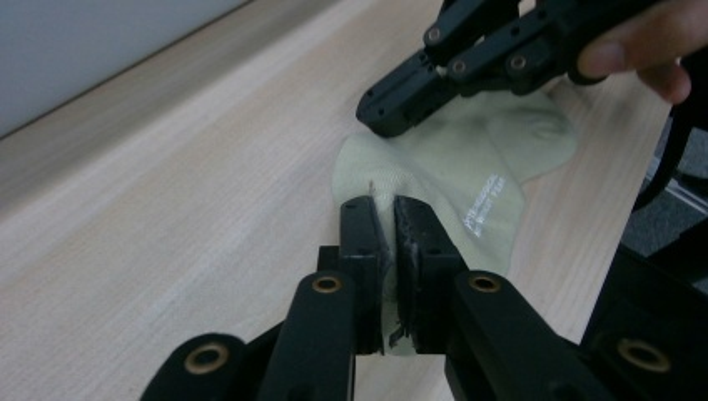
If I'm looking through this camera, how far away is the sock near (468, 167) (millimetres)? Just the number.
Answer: 180
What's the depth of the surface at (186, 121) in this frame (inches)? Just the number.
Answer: 6.7
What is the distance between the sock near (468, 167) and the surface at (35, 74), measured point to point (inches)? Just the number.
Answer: 7.4
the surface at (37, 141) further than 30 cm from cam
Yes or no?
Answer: no
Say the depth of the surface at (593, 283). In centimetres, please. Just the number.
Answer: 16.9
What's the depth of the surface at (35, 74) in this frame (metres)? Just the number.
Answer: 0.141
